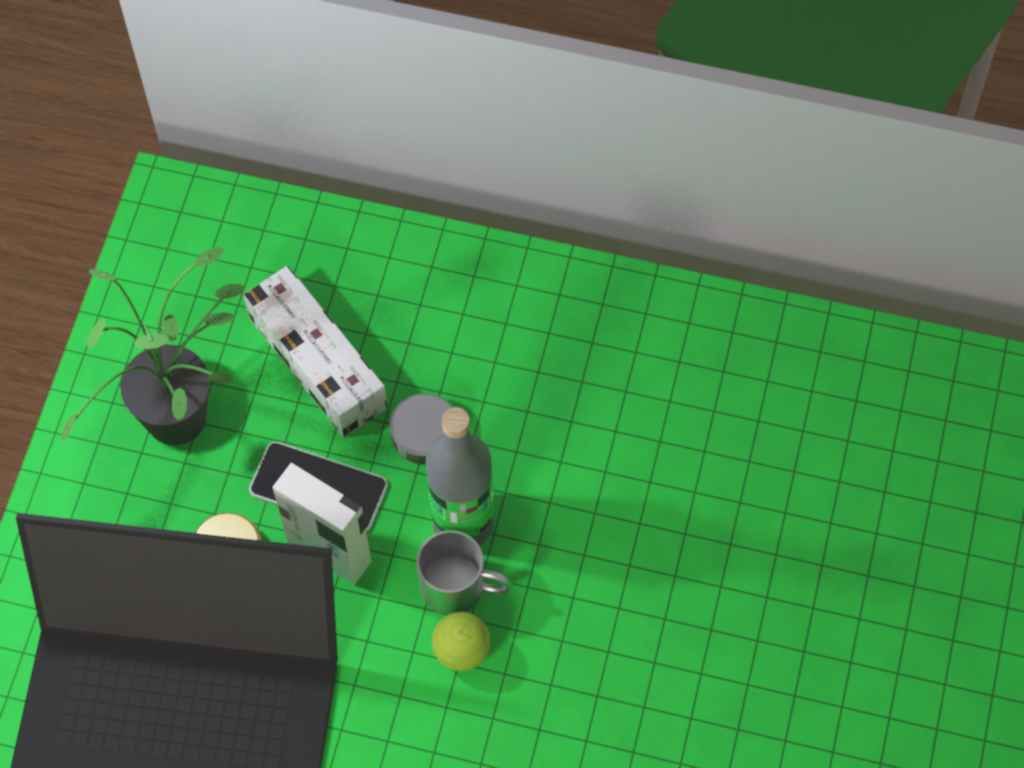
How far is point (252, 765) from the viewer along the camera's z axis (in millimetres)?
2719

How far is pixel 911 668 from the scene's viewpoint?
2.775 meters

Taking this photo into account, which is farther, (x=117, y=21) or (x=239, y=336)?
(x=117, y=21)

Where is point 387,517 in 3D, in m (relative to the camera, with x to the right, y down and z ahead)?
(-0.153, 0.164, 2.865)

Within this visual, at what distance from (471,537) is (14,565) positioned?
0.559 m

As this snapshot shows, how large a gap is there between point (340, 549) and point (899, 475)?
2.296 ft

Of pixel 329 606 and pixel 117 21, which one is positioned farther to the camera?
pixel 117 21

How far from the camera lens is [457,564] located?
283.3 centimetres

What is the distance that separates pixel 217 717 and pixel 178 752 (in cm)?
6.1

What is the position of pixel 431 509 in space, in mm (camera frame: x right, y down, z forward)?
(-96, 150, 2796)

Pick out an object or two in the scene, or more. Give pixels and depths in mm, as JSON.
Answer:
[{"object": "bottle", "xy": [460, 479], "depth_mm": 2665}, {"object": "can", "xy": [417, 425], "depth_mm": 2879}]

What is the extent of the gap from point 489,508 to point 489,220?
0.548m

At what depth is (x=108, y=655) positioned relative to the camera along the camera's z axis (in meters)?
2.780

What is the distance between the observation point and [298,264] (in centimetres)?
301.7

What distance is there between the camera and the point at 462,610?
2.799 meters

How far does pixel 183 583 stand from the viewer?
2.684 m

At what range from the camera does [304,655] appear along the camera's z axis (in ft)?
9.072

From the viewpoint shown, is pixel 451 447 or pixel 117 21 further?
pixel 117 21
